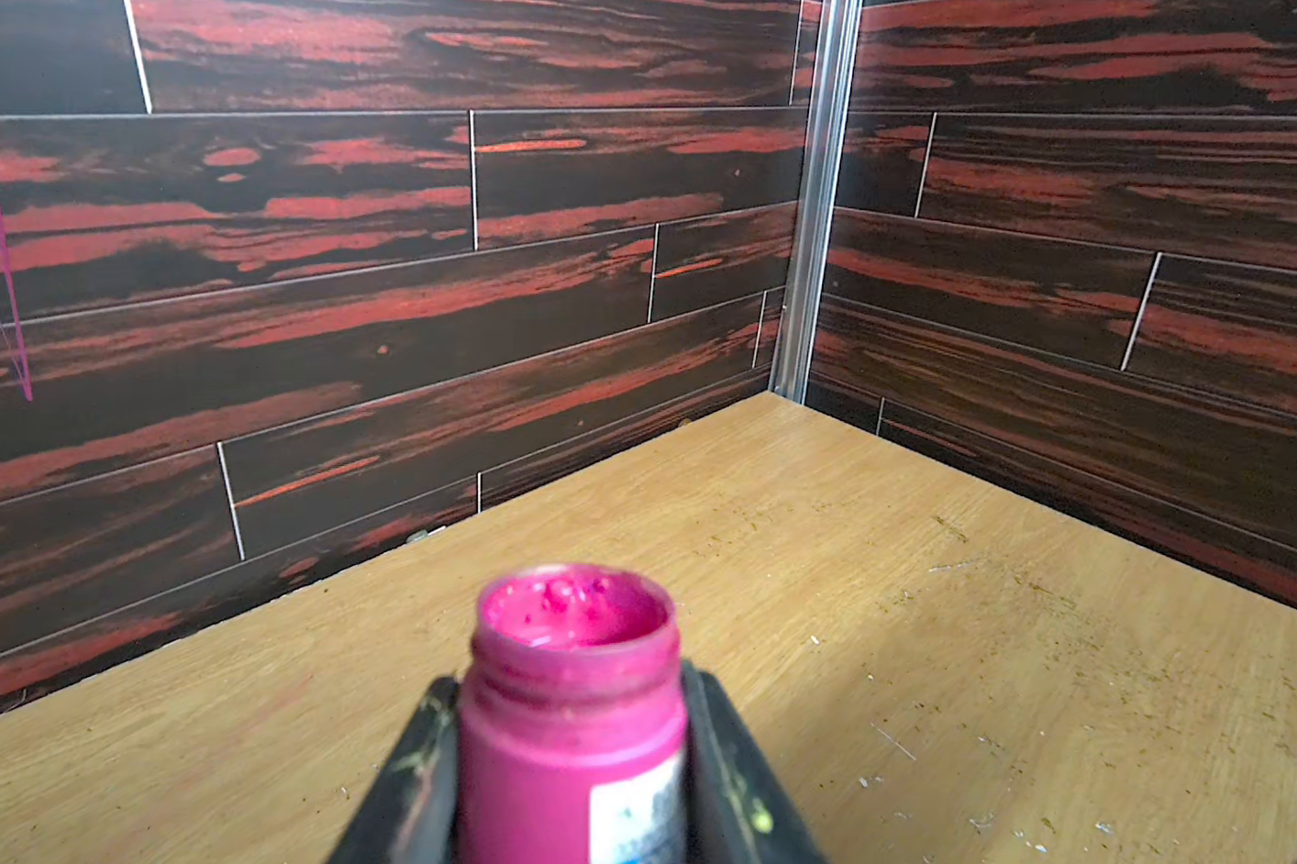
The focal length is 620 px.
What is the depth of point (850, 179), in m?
0.786
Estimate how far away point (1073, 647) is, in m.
0.484
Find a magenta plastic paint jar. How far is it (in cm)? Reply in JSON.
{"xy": [572, 702], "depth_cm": 7.3}
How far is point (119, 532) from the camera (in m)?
0.442
